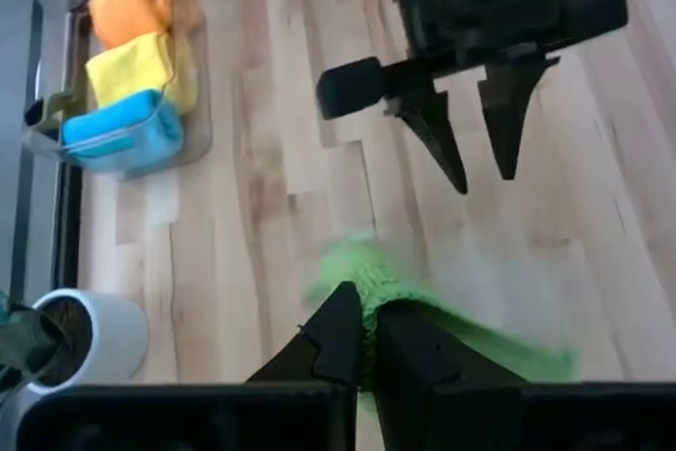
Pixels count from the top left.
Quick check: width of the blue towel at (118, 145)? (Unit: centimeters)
7.5 cm.
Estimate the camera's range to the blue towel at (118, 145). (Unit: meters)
0.424 m.
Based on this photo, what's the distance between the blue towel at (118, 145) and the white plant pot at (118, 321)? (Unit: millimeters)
181 mm.
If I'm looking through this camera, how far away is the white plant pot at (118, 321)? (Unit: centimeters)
40.1 cm.
